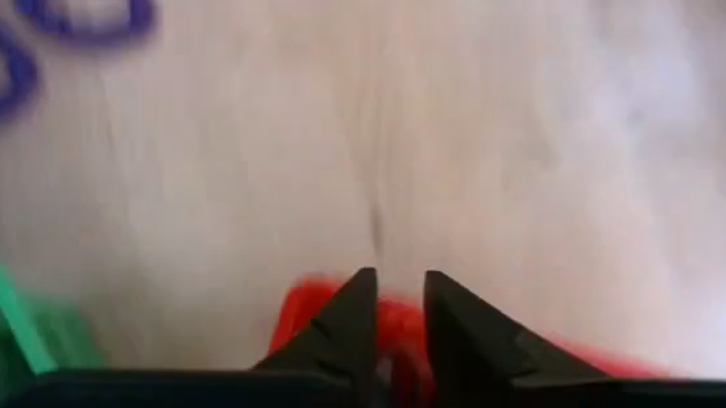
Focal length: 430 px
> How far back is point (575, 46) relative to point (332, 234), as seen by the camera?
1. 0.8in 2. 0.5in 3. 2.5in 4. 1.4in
4
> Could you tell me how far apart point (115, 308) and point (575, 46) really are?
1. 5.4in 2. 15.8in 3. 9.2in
3
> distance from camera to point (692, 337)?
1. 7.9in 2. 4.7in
1
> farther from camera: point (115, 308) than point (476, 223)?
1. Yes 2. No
2
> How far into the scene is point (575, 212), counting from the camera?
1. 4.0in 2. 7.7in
2
